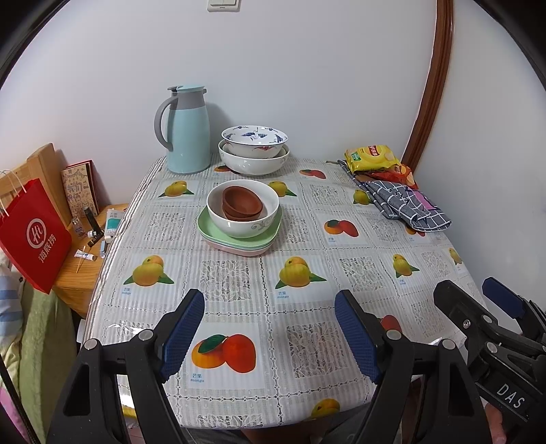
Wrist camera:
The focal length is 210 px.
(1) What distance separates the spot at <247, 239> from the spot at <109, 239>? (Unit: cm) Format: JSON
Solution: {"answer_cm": 48.3}
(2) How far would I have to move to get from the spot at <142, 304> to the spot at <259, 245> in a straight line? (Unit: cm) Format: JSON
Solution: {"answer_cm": 20.3}
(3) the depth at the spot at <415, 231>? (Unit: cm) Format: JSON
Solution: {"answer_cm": 46.8}
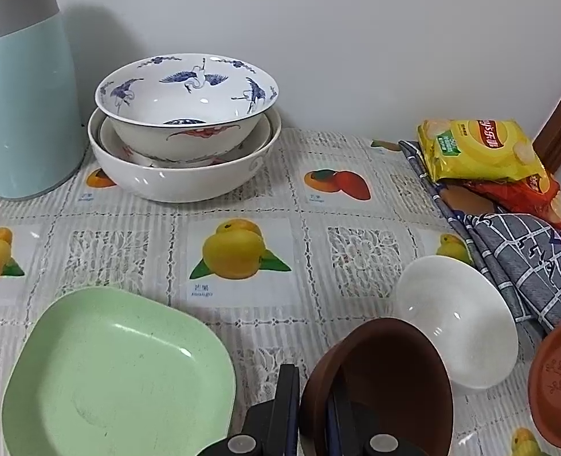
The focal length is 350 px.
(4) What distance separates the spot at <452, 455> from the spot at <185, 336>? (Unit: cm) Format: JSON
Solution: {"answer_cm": 22.6}
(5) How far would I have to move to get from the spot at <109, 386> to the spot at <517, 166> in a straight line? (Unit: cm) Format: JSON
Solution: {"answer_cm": 52.1}
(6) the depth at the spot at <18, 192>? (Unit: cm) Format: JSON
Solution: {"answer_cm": 29.9}
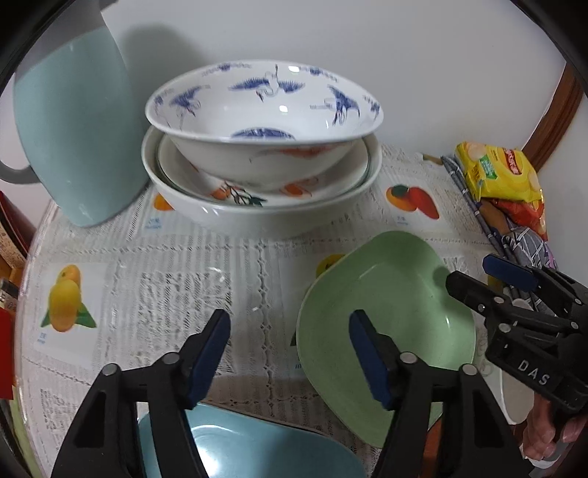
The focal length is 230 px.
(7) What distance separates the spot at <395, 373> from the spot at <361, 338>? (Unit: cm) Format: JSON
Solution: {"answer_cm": 2.8}
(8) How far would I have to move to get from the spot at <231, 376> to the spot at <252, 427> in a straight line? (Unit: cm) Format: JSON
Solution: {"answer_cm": 4.3}
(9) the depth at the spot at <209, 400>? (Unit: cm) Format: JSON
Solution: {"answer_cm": 11.9}
